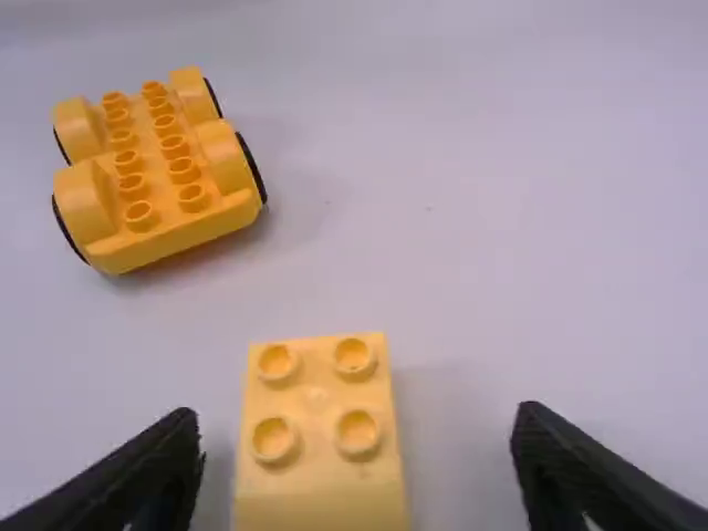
Q: lateral offset of the rounded yellow block at <77, 127> from the end effector's fingertips. Report lengths in millimeters. Number only. Count right as positive.
-100
In a straight line, how far is the pale yellow plastic block at <318, 459> from the fingertips, in millimeters? Number only.
16
How far ahead, along the approach direction, is the rounded yellow block at <77, 127> from the gripper fingers, in millimeters? Number only.
89
In image space from the wrist cam, does the gripper go up or down toward the rounded yellow block at <77, 127>?
up
